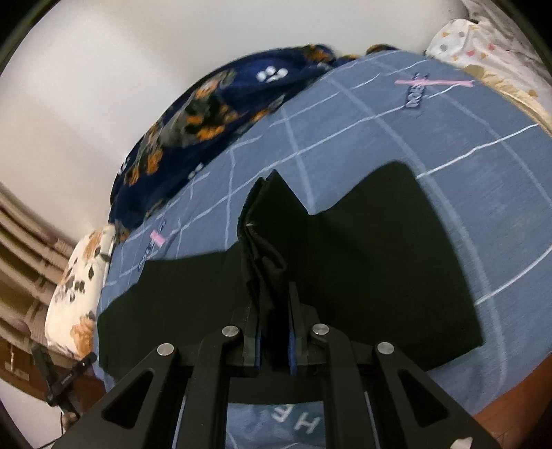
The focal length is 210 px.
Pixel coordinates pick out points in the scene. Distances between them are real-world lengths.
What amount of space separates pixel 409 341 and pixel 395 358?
0.219 feet

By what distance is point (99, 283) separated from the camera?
0.586 metres

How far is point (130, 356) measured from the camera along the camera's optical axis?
0.863ft

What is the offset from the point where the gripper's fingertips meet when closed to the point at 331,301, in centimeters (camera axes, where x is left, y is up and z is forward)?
(-4.2, -1.4, 2.2)

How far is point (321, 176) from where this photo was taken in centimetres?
23.6

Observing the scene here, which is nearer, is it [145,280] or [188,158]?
[145,280]

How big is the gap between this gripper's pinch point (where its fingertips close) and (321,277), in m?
0.052

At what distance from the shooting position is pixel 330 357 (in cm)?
6.4

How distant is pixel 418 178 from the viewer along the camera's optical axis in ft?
0.539

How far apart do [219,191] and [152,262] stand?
0.176 metres

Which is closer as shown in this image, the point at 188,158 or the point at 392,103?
the point at 392,103

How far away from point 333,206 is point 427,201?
8.9cm

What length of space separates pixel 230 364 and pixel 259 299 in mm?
41

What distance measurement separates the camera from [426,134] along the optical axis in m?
0.178

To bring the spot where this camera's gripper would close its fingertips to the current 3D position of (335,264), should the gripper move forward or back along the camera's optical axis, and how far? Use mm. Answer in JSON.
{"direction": "forward", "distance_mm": 36}

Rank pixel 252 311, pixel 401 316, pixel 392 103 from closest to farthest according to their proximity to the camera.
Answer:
pixel 252 311, pixel 401 316, pixel 392 103

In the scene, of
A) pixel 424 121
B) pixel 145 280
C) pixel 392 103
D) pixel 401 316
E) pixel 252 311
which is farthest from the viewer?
pixel 145 280

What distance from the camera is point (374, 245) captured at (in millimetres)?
153

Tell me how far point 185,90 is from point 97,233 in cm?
70.2

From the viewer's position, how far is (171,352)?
64 mm

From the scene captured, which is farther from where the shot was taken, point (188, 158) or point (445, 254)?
point (188, 158)

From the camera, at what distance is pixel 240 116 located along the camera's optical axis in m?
0.396

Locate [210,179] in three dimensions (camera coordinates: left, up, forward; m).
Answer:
(0.123, 0.106, 0.395)

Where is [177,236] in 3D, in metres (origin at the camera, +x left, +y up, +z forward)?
(0.176, -0.005, 0.364)

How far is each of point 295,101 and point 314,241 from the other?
1.121ft

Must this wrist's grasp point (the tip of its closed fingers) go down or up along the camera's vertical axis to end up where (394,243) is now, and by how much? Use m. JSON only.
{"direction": "up", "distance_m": 0.029}

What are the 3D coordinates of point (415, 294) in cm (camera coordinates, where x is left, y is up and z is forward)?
(-9.7, -4.1, 11.9)
